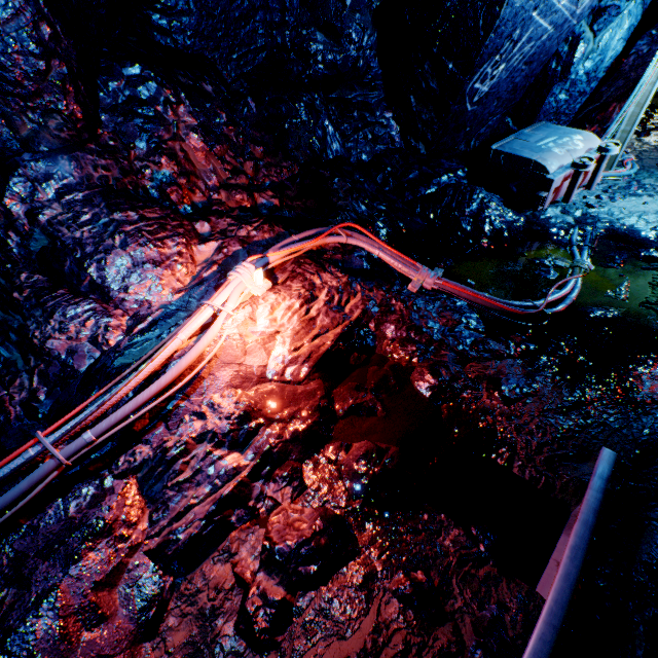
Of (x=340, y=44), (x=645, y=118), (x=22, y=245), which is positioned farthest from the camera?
(x=645, y=118)

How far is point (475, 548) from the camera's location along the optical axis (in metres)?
1.84

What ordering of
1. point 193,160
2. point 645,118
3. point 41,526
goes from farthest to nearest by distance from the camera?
1. point 645,118
2. point 193,160
3. point 41,526

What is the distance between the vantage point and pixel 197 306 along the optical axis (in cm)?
304

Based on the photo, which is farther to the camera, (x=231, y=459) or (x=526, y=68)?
(x=526, y=68)

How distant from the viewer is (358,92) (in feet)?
14.8

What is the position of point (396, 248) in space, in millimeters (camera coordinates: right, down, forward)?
(899, -1077, 4391)

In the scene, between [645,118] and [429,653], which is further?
[645,118]

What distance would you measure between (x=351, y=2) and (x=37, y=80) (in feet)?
10.5

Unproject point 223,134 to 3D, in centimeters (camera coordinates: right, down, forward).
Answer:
(-116, -214, 361)

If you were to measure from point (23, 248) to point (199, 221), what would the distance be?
4.88 feet

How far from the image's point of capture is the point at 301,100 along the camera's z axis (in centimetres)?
401

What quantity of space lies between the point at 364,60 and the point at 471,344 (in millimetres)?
3889

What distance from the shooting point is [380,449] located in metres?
2.27

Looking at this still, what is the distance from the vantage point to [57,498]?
2002 mm

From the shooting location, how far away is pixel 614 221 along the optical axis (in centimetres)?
451

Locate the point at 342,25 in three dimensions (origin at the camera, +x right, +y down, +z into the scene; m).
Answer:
(0.16, -3.46, 3.75)

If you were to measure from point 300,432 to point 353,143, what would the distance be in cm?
442

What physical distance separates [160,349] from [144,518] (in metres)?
1.11

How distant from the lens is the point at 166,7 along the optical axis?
300 cm

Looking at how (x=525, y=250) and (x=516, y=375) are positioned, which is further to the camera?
(x=525, y=250)

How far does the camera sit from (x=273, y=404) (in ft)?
8.34

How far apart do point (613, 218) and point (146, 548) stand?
6.35m
